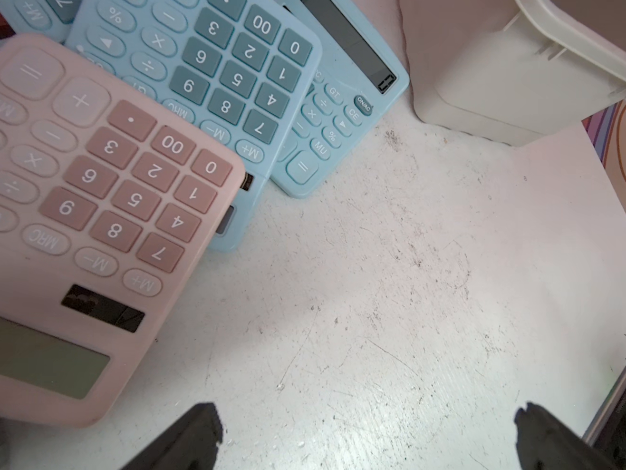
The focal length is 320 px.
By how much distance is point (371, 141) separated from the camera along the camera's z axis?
290 millimetres

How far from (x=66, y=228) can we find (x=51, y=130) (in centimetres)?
4.5

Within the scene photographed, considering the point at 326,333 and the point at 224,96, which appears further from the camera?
the point at 326,333

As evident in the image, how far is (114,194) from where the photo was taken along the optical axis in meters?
0.178

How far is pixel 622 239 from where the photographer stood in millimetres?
403

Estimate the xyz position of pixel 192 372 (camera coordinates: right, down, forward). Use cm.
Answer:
(-6.8, 7.5, 19.8)

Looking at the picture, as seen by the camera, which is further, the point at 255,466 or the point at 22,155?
the point at 255,466

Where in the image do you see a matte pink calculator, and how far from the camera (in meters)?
(54, 210), 0.170 meters

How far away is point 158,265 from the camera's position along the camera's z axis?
17.8 cm

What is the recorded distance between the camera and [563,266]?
339 mm

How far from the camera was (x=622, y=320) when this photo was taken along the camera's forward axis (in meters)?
0.354

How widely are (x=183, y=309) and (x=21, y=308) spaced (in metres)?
0.068

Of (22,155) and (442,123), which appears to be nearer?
(22,155)

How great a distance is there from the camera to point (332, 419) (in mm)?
214

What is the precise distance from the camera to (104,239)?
173 millimetres

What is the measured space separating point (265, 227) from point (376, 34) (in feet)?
0.593

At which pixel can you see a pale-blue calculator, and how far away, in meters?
(351, 91), 0.265 meters

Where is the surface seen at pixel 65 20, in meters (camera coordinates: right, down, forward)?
(-0.132, -0.109, 0.201)

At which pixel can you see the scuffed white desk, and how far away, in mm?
(376, 283), 253 mm

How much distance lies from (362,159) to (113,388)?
0.728 ft
